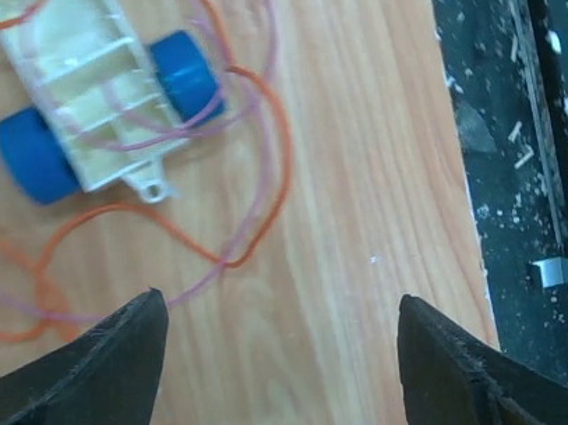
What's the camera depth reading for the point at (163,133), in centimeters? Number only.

17.3

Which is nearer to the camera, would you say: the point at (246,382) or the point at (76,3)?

point at (76,3)

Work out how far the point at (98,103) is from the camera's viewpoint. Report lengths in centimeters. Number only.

17.1

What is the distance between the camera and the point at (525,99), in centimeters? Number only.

21.9

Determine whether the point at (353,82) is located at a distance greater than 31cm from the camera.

Nope

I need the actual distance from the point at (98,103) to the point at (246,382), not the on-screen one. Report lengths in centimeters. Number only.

10.1

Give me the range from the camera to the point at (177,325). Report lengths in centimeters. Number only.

19.8

